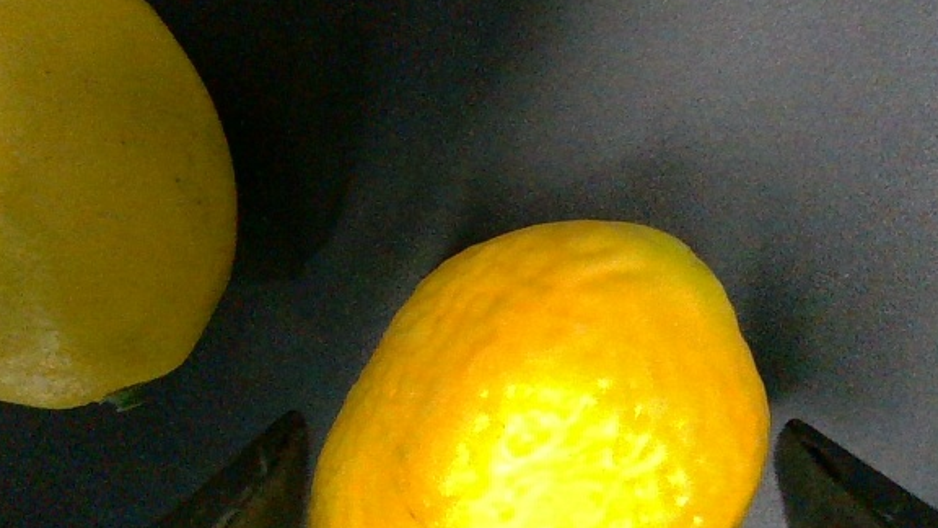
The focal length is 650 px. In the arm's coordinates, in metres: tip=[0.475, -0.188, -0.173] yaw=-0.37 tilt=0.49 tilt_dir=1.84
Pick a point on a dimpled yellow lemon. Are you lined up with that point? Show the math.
Dimpled yellow lemon: at (538, 387)
Spot straight below the gripper: (540, 439)
Gap right in the picture ≈ 0.006 m
Gap up in the picture ≈ 0.016 m
Picture right, in the arm's axes = (cos(yaw), sin(yaw)) = (cos(-0.37), sin(-0.37)) = (0.932, -0.362)
Picture up, in the arm's axes = (-sin(yaw), cos(yaw)) = (0.362, 0.932)
Move = gap right · picture right + gap up · picture up = 0.006 · (0.932, -0.362) + 0.016 · (0.362, 0.932) = (0.011, 0.013) m
Target = tip + move = (0.475, -0.188) + (0.011, 0.013) = (0.486, -0.175) m
Distance to move = √(0.011² + 0.013²) = 0.017 m
Lined up (within 0.02 m)? 0.017 < 0.02, so yes
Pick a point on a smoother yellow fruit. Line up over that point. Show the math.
Smoother yellow fruit: at (82, 173)
Spot straight below the gripper: (540, 439)
Gap right in the picture ≈ -0.055 m
Gap up in the picture ≈ 0.039 m
Picture right, in the arm's axes = (cos(yaw), sin(yaw)) = (cos(-0.37), sin(-0.37)) = (0.932, -0.362)
Picture up, in the arm's axes = (-sin(yaw), cos(yaw)) = (0.362, 0.932)
Move = gap right · picture right + gap up · picture up = -0.055 · (0.932, -0.362) + 0.039 · (0.362, 0.932) = (-0.037, 0.056) m
Target = tip + move = (0.475, -0.188) + (-0.037, 0.056) = (0.438, -0.132) m
Distance to move = √((-0.037)² + 0.056²) = 0.067 m
Lined up already (within 0.02 m)? 0.067 ≥ 0.02, so no
